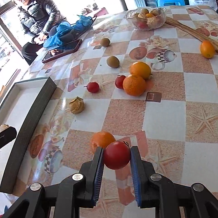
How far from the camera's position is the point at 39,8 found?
1020 mm

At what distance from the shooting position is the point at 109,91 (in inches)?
10.26

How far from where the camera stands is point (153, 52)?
0.924 ft

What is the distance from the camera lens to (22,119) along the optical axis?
1.041 ft

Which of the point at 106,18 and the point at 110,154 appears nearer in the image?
the point at 110,154

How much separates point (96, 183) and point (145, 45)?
1.066ft

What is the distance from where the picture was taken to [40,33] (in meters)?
1.222

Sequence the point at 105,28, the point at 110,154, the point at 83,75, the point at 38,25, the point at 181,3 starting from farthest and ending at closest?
the point at 38,25 > the point at 181,3 > the point at 105,28 > the point at 83,75 > the point at 110,154

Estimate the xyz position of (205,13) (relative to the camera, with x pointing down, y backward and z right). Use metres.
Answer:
(-0.348, -0.320, 0.337)

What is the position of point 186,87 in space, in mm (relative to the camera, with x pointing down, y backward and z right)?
(-38, -207, 129)

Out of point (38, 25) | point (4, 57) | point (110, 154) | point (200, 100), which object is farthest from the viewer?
point (4, 57)

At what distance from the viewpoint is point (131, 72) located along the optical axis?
9.43 inches

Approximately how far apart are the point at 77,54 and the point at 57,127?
9.74 inches

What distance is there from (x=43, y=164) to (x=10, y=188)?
0.363ft

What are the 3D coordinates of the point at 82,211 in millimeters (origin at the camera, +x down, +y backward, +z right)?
(143, -155, -40)

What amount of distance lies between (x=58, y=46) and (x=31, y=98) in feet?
0.848

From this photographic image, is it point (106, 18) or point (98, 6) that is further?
point (98, 6)

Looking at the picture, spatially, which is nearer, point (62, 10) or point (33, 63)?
point (33, 63)

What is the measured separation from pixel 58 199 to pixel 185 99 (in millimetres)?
210

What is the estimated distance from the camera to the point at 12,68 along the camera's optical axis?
5.922 ft

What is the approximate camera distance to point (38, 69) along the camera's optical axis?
1.500 ft

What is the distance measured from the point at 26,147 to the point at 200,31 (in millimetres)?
518

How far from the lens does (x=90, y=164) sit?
91 millimetres
